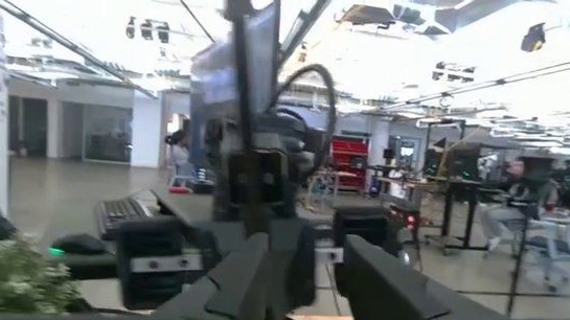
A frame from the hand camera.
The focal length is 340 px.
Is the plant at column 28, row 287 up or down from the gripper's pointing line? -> down
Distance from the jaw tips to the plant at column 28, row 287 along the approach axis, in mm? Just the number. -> 218
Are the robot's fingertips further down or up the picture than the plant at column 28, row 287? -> up
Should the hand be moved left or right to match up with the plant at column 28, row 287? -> left
